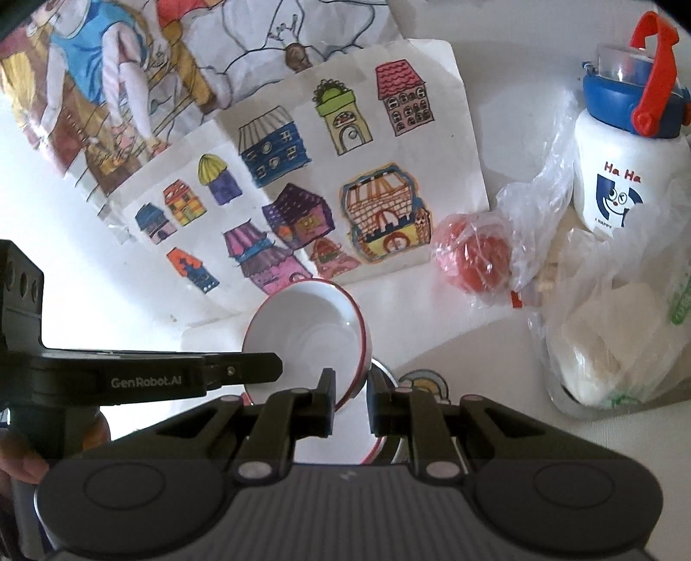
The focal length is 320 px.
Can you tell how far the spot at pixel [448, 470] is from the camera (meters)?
Roughly 0.054 metres.
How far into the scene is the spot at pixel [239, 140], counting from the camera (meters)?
Looks like 0.232 metres.
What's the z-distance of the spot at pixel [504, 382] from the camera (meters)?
About 0.223 metres.
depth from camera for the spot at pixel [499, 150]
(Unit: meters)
Close to 0.234 metres.
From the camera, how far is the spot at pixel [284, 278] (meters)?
Maybe 0.370 metres.
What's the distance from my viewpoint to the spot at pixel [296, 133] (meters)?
It's about 0.234 metres away.
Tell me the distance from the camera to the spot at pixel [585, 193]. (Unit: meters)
0.191 metres or so.
